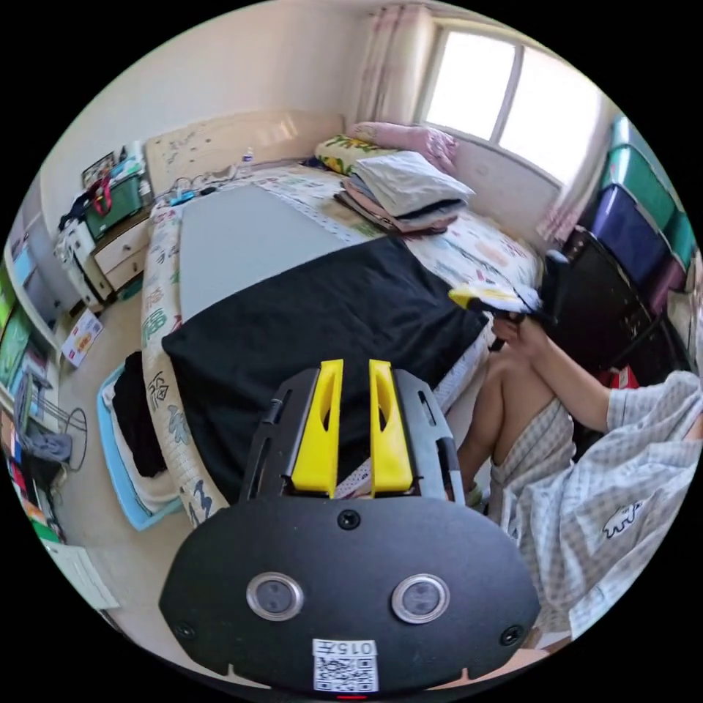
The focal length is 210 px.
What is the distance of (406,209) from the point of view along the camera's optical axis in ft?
1.62

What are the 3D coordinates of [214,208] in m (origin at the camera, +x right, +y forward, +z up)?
(-0.607, 0.613, 0.646)

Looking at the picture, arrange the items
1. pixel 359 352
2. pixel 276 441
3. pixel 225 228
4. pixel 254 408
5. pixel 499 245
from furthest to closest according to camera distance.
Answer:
pixel 499 245 → pixel 225 228 → pixel 359 352 → pixel 254 408 → pixel 276 441

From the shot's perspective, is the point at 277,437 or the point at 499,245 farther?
the point at 499,245

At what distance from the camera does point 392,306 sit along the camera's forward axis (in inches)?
13.87

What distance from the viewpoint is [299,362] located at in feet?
0.90

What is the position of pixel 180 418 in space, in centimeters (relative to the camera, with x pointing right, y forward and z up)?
(-24.7, 22.0, -8.5)

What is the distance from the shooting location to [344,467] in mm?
230

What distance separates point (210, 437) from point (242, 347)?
0.13 metres

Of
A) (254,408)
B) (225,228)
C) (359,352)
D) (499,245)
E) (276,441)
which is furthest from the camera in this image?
(499,245)

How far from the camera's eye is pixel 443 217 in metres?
0.53

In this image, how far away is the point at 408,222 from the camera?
522mm

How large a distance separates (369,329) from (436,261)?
0.36 metres

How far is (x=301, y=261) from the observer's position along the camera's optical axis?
409mm

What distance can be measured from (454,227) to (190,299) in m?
0.95

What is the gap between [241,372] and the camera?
0.25 meters

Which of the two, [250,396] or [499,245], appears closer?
[250,396]

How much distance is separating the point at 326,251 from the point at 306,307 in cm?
20.4

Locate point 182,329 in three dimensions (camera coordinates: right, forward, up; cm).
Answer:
(-28.5, 26.6, 4.8)

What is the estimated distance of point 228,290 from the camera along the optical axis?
0.34 meters

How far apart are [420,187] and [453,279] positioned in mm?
310

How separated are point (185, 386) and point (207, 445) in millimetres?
94

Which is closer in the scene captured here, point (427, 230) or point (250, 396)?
point (250, 396)
